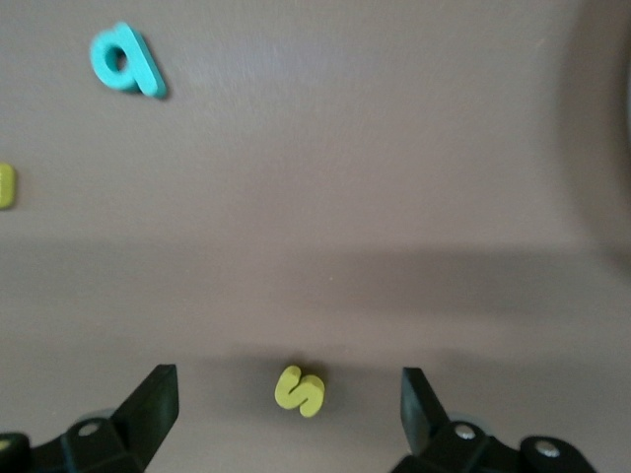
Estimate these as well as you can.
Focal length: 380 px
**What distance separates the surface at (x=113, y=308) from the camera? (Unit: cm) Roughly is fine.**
20

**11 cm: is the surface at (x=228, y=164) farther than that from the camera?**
yep

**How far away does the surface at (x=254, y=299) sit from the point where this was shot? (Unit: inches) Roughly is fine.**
8

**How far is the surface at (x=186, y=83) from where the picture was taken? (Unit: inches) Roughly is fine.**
7

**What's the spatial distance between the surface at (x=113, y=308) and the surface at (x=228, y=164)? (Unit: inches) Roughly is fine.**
4

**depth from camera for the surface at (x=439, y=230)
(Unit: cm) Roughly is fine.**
18

